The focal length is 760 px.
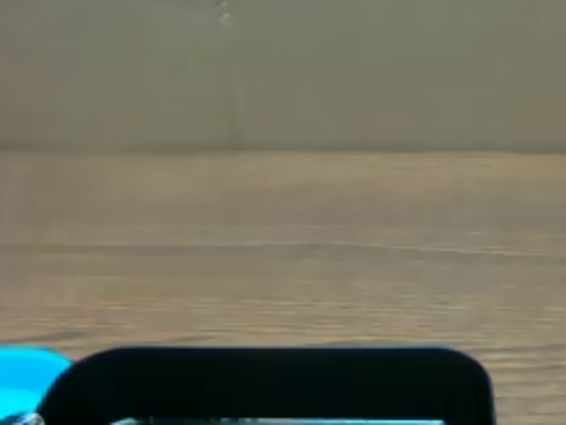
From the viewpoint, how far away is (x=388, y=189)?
571 mm

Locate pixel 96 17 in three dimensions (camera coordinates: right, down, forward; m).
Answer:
(-0.147, -0.158, 0.634)

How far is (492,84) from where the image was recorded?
0.593 metres

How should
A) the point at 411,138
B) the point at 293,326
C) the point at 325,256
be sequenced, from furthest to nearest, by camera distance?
the point at 411,138, the point at 325,256, the point at 293,326

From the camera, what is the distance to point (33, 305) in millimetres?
481

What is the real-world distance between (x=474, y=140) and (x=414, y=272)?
8.00 inches

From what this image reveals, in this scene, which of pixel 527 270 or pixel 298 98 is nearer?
pixel 527 270

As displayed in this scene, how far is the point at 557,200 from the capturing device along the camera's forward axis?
20.81 inches

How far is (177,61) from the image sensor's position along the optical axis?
2.099ft

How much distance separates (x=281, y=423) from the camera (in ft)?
1.169

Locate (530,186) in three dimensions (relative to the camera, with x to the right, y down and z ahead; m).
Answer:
(0.189, -0.019, 0.552)

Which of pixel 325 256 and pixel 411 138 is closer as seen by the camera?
pixel 325 256

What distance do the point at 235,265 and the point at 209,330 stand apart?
6.8 centimetres

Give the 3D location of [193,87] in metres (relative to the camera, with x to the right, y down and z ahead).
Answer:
(-0.071, -0.106, 0.650)

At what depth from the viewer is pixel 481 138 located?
2.033 feet

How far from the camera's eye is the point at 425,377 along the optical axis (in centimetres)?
33.5

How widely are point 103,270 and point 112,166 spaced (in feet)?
0.562

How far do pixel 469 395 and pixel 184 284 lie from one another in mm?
216

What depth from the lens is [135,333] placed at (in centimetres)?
44.4

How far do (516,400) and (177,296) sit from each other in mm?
212

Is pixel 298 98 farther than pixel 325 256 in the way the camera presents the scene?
Yes

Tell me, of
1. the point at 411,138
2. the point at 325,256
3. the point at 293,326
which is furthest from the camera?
the point at 411,138

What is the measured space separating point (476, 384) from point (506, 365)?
2.77 inches
